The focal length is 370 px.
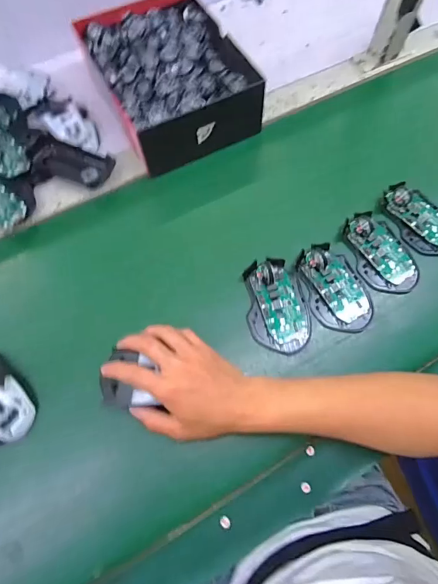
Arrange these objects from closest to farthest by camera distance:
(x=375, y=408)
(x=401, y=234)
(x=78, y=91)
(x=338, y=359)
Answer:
(x=375, y=408), (x=338, y=359), (x=401, y=234), (x=78, y=91)

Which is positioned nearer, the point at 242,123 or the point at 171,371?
the point at 171,371

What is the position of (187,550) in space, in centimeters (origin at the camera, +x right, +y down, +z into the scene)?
(-2.9, 24.9, 38.0)

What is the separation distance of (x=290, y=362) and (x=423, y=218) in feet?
0.87

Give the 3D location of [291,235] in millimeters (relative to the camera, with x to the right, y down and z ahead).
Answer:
(98, -76, 491)

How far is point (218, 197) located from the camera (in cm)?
50.1

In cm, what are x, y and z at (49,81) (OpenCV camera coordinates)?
(-25.3, -31.7, 55.6)

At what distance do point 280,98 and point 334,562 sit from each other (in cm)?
61.3

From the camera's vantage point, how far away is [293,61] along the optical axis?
614 mm

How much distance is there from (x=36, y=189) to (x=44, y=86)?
17.2cm

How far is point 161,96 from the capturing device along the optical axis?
0.54 metres

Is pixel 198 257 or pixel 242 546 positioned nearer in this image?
pixel 242 546

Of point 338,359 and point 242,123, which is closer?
point 338,359

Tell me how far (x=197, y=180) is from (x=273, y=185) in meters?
0.11

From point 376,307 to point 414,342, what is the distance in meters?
0.06

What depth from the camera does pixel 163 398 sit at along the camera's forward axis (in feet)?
1.22

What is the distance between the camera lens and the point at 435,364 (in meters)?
0.43

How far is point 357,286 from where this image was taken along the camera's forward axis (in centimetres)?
45.4

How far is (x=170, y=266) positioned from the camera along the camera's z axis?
0.49 m

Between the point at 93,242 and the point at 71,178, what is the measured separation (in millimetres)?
109

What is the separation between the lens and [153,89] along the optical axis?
0.54 metres

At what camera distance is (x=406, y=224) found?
1.583 ft

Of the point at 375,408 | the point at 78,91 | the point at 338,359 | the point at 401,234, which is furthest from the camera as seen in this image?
the point at 78,91
